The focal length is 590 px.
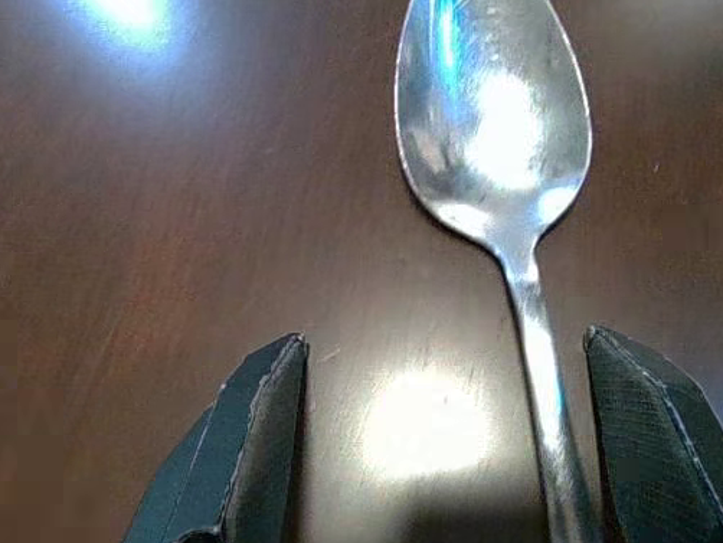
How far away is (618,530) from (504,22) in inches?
4.12

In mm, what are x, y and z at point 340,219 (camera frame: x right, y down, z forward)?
(-4, -12, 130)

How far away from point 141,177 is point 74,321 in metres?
0.035

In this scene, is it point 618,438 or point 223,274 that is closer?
point 618,438

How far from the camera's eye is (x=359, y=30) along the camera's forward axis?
0.151 meters

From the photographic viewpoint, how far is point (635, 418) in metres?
0.084

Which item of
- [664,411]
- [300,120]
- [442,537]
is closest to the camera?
[664,411]

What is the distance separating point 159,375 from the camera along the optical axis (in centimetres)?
11.4

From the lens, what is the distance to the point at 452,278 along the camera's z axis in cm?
12.4

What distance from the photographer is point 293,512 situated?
0.107 meters

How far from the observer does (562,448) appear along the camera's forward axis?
99mm

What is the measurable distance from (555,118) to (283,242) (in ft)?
0.211

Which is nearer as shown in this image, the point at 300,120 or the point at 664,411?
the point at 664,411

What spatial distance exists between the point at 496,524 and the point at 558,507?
0.014 metres

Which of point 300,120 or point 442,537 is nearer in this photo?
point 442,537

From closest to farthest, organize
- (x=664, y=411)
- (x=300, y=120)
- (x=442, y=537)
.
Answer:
(x=664, y=411), (x=442, y=537), (x=300, y=120)

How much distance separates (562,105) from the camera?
0.407 ft

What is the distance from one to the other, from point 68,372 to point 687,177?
13.9cm

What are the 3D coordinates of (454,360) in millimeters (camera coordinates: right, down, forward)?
(19, 18, 117)

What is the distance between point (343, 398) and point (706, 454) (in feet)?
0.201

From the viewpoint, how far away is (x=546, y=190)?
0.121m

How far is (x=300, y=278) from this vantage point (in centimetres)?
12.4

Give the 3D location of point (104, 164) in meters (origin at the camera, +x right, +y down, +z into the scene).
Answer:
(-0.059, -0.025, 0.137)
